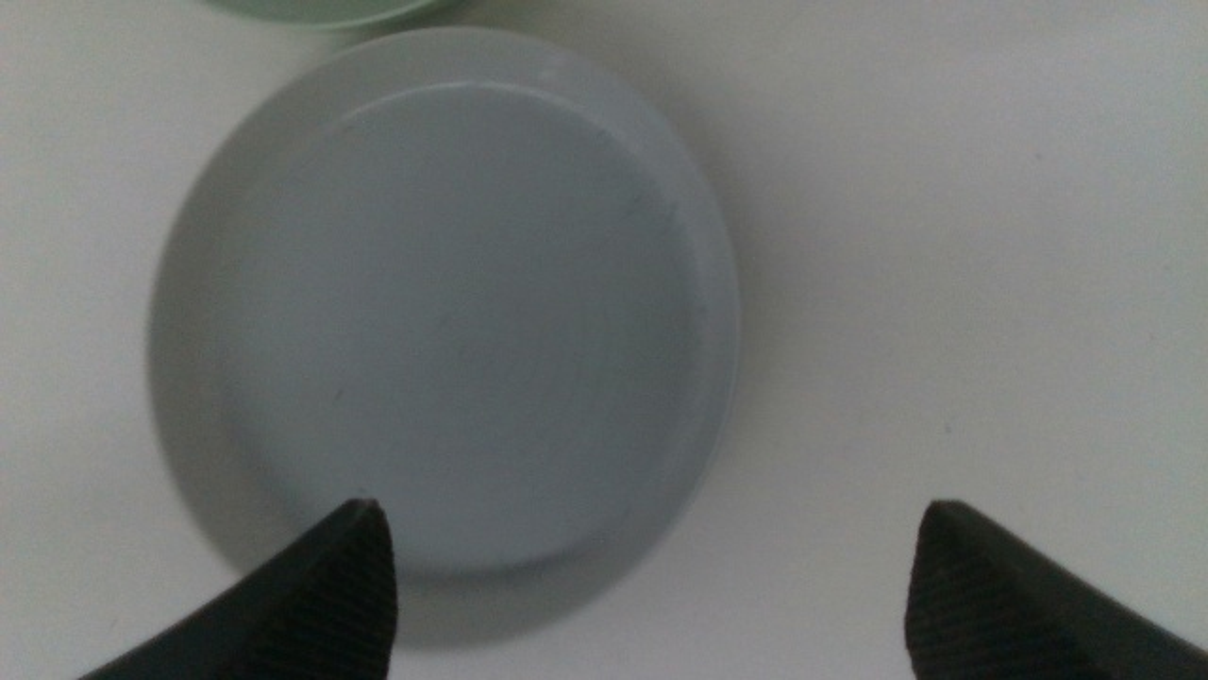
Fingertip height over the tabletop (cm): 15
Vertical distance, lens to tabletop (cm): 27
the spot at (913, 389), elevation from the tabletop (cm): 0
